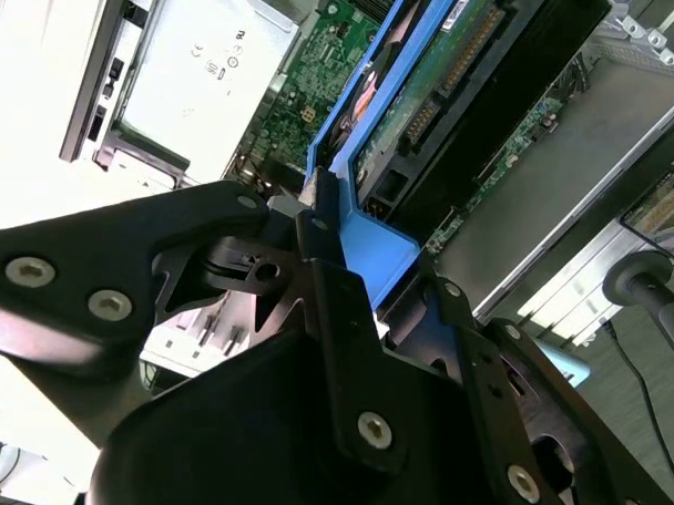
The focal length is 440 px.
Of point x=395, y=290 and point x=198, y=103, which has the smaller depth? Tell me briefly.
Looks like point x=395, y=290.
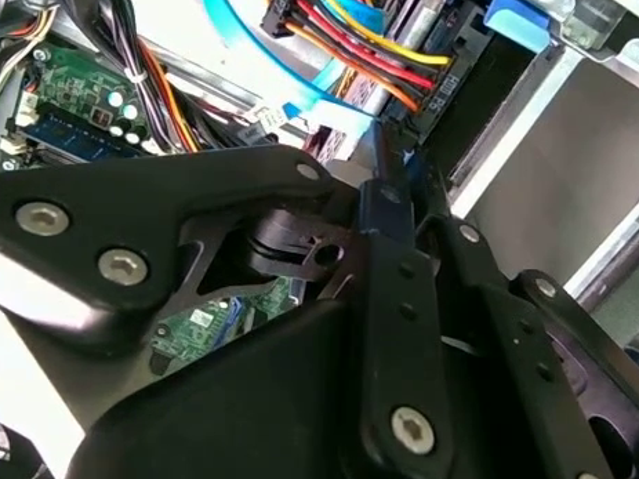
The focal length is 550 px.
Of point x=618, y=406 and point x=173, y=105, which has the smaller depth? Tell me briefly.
Looks like point x=618, y=406.
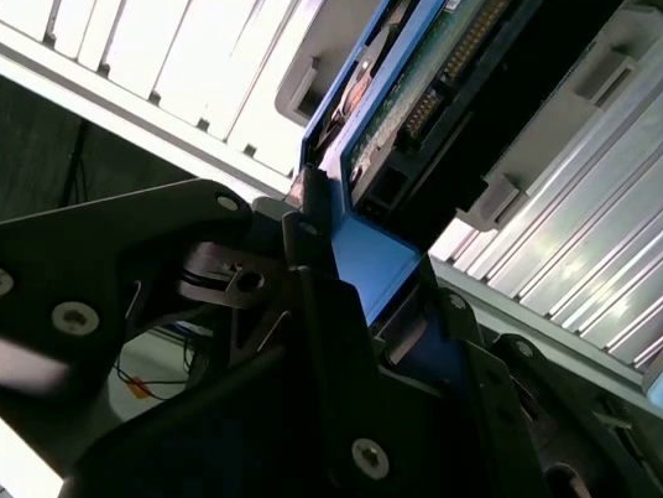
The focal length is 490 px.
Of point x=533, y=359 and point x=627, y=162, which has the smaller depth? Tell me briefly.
Looks like point x=533, y=359.
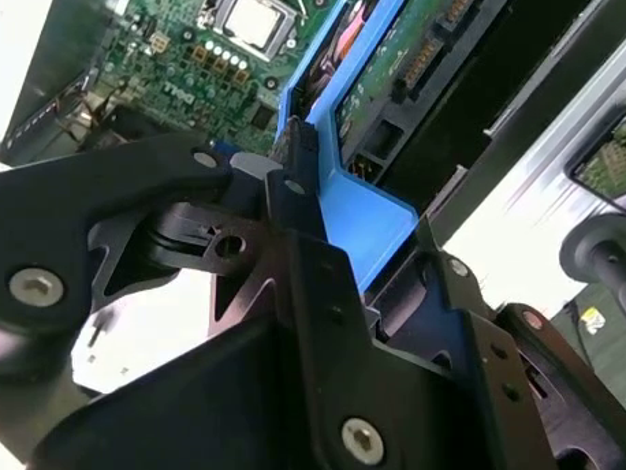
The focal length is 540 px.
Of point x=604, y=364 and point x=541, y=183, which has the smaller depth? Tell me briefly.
Looks like point x=541, y=183.
